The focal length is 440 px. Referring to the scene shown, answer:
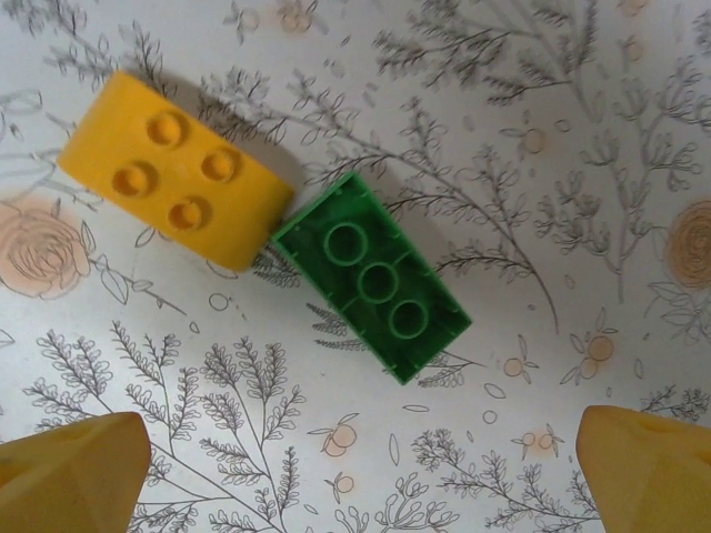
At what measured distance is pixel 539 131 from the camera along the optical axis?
0.163 m

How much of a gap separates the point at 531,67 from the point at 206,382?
0.163 meters

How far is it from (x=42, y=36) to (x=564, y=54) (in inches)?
6.79

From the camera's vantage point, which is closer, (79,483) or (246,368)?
(79,483)

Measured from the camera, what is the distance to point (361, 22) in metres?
0.142

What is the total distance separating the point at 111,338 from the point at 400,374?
0.311 feet

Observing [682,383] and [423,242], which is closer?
[423,242]

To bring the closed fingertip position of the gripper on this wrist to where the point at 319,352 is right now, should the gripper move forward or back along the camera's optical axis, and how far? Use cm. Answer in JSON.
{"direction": "forward", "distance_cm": 6.3}

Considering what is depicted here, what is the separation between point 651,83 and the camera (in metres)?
0.172

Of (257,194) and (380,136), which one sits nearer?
(257,194)

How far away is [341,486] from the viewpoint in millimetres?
167

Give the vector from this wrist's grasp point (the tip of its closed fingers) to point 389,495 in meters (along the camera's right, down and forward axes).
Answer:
(0.011, 0.056, 0.079)

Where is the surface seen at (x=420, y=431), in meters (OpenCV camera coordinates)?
(0.024, 0.065, 0.171)

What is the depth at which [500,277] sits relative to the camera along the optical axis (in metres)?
0.169

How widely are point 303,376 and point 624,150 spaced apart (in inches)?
6.10

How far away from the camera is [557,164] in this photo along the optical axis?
16.7 cm

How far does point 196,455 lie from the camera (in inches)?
5.96

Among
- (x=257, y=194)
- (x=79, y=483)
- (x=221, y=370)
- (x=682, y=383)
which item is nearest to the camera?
(x=79, y=483)

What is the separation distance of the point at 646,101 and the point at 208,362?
19.6 centimetres

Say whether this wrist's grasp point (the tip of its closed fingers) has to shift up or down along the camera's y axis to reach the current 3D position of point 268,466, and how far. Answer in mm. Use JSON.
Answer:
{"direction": "down", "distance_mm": 38}

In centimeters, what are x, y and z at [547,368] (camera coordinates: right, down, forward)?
(7.9, 4.3, 18.1)

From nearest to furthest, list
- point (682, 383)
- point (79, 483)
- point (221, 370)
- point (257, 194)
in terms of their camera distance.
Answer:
1. point (79, 483)
2. point (257, 194)
3. point (221, 370)
4. point (682, 383)

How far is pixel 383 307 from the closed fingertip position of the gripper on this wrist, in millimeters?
53

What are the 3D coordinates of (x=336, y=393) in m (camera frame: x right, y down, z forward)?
(-0.008, 0.047, 0.160)

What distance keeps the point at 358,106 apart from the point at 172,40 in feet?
0.198

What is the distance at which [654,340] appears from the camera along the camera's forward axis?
7.57 inches

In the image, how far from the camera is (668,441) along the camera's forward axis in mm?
73
